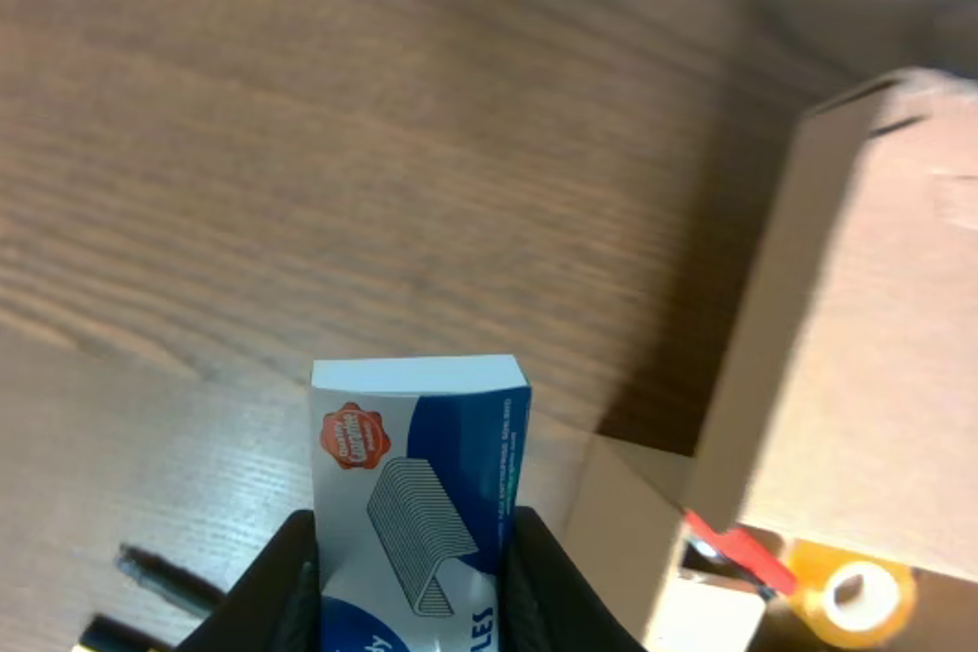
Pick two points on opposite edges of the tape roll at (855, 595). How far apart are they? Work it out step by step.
True size ≈ 5.9 cm
Edge pixels: (798, 588), (909, 615)
Size in the image = √((909 - 798)² + (615 - 588)²) = 114 px
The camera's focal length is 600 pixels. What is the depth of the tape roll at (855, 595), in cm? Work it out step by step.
Depth = focal length · true size / size in the image = 600 · 5.9 / 114 = 31.1 cm
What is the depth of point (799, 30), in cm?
28.0
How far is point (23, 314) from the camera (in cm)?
28.9
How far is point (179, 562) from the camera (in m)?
0.31
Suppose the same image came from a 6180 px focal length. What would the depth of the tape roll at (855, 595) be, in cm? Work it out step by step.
Depth = focal length · true size / size in the image = 6180 · 5.9 / 114 = 319.8 cm
